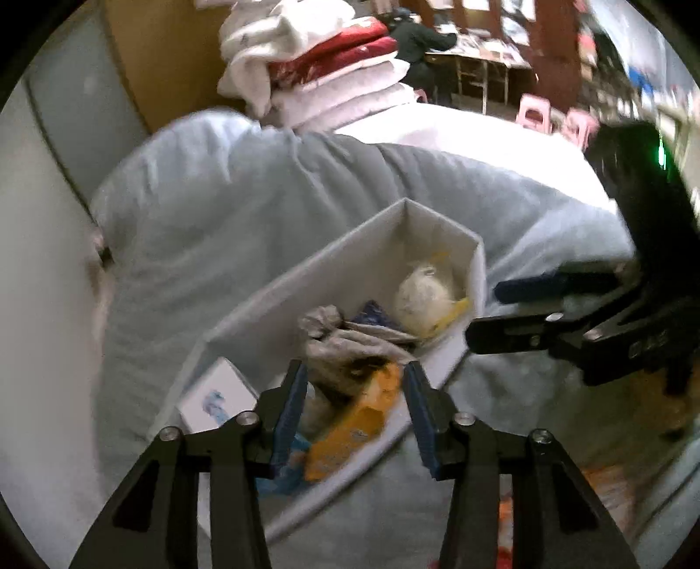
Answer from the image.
Distance from the orange snack packet at (x=350, y=433) to the grey fabric bin at (x=372, y=245)?
(1) 127 millimetres
(2) 191 millimetres
(2)
Based on this photo, what's the distance between pixel (x=330, y=484) and pixel (x=171, y=301)?
(1) 291 millimetres
(2) 192 millimetres
(1)
If I'm looking through this camera, how far away is the grey fabric bin at (x=372, y=245)?
(1) 79 millimetres
(2) 282 millimetres
(3) 533 millimetres
(4) 149 millimetres
(2)
